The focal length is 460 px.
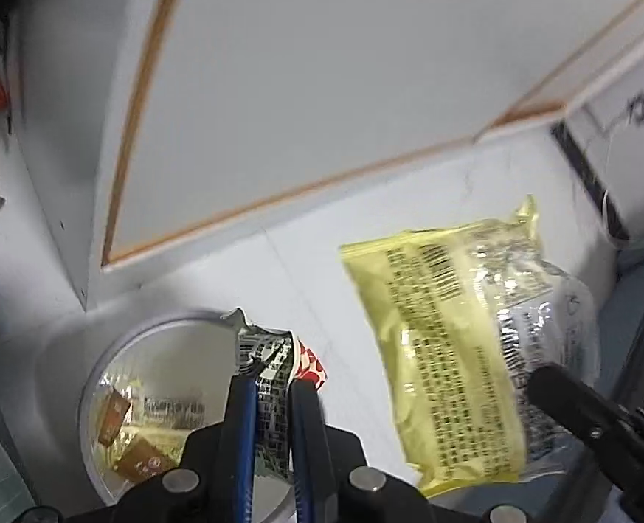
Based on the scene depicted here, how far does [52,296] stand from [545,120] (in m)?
1.234

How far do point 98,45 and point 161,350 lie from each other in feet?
0.807

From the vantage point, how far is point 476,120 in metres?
0.726

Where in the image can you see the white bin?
(196,366)

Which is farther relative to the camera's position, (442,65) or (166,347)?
(442,65)

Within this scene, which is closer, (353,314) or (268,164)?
(268,164)

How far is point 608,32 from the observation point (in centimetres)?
60.6

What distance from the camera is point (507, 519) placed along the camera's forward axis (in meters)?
0.065

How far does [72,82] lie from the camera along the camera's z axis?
0.235 metres

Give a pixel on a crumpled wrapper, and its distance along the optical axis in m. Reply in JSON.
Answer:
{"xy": [271, 369], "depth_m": 0.116}

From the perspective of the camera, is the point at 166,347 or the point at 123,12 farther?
the point at 166,347

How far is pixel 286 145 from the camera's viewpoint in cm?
39.7

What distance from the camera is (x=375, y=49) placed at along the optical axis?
0.310 metres

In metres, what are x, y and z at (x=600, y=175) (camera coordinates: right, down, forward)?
(0.948, -0.296, 1.311)

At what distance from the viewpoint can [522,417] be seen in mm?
169

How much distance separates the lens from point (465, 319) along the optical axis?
0.562 feet

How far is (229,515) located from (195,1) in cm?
19.4

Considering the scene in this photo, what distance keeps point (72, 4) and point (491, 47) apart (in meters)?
0.403

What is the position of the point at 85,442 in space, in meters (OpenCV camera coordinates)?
(-0.160, 0.124, 0.262)
